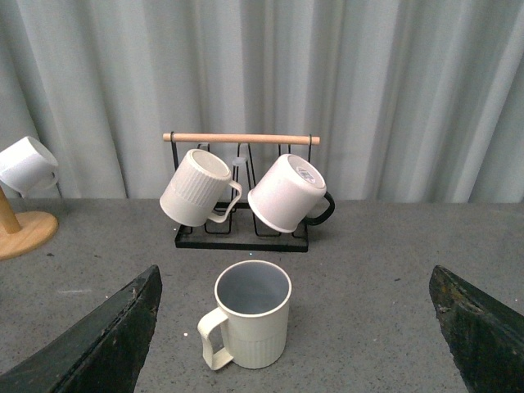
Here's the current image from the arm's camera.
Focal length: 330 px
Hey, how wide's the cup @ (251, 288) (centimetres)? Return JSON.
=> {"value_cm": 8.2}
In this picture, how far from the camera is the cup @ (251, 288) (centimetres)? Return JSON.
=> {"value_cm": 40.6}
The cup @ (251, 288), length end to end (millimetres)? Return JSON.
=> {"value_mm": 118}
